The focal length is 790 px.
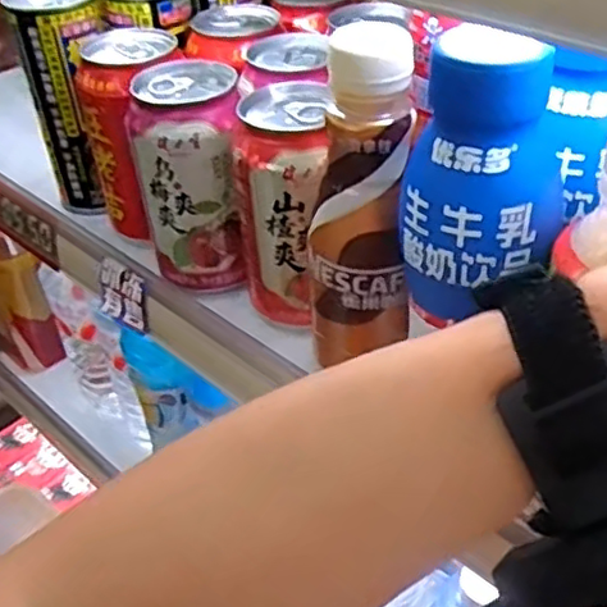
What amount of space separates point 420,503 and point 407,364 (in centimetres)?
3.7

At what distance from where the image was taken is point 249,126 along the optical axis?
1.222ft

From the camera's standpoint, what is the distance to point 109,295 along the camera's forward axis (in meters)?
0.490

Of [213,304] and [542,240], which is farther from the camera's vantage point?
[213,304]

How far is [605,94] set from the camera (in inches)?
11.29

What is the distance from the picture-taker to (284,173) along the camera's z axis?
1.178 feet

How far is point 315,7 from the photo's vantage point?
50.0 centimetres

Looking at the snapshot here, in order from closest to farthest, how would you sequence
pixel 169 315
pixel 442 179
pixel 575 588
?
pixel 575 588
pixel 442 179
pixel 169 315

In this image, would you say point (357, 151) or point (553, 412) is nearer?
point (553, 412)

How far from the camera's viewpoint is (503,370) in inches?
7.85

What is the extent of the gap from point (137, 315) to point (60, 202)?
10.9 cm

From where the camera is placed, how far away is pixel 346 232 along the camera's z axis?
0.333 meters

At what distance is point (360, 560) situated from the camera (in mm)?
207

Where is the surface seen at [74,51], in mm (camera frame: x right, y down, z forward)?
(-128, -141, 455)

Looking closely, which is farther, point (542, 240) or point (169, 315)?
point (169, 315)

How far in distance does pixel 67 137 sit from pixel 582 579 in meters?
0.398

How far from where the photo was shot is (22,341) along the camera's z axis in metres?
0.819

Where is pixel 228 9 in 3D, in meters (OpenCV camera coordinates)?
(-0.045, -0.177, 0.484)

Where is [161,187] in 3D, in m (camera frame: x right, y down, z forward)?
(-0.072, -0.059, 0.407)

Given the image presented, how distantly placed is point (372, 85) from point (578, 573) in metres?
0.188

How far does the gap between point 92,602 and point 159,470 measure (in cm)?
3.7

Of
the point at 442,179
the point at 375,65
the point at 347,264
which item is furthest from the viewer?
the point at 347,264

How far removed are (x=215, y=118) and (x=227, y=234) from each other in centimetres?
6.2
